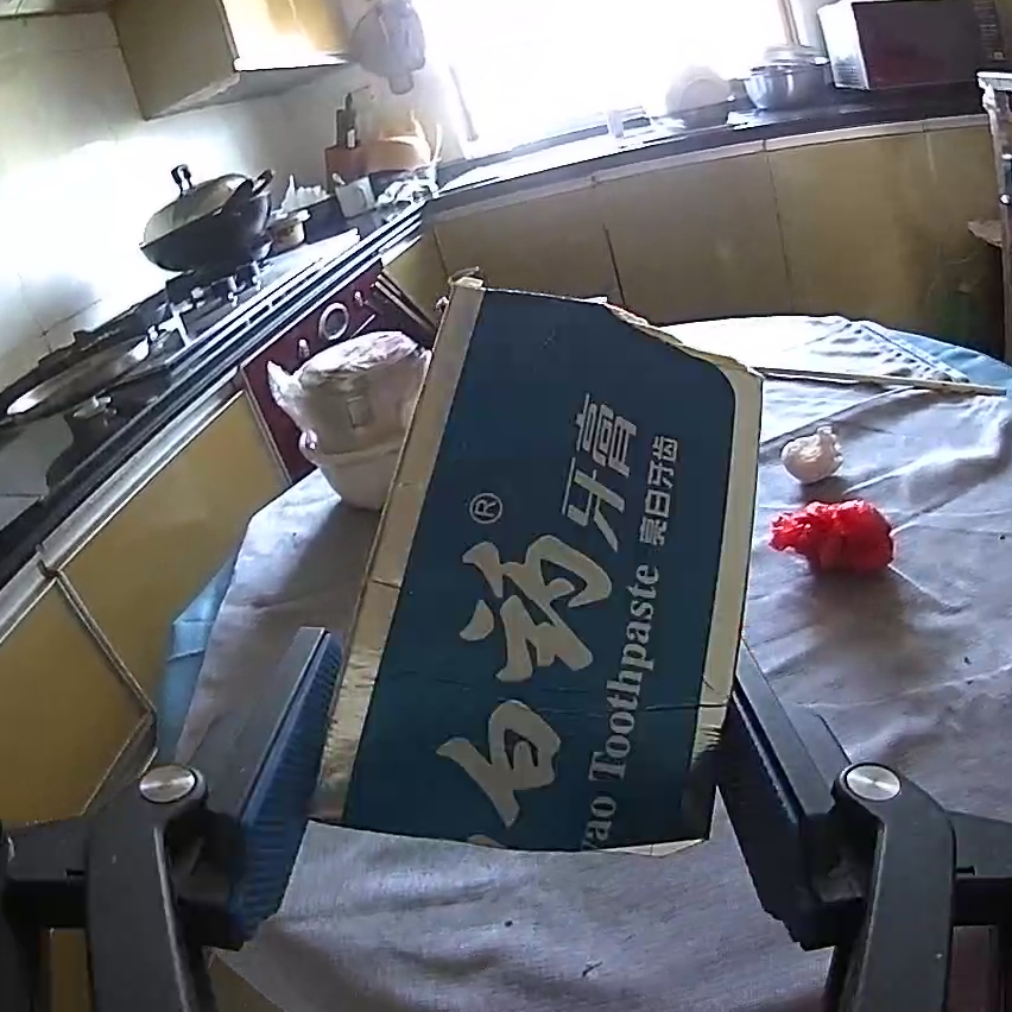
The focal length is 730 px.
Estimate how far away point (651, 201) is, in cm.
167.1
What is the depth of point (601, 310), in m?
0.118
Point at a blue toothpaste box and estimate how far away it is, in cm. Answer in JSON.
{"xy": [542, 656], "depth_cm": 9.8}
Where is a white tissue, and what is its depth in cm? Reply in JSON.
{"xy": [811, 457], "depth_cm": 57.2}
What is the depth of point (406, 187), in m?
1.904
